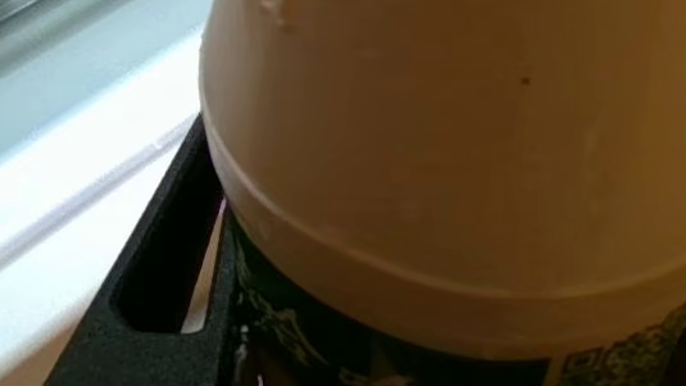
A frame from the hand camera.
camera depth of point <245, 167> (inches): 3
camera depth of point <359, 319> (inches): 3
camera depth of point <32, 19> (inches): 17
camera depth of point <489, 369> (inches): 3
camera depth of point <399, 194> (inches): 3
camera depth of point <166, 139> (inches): 15
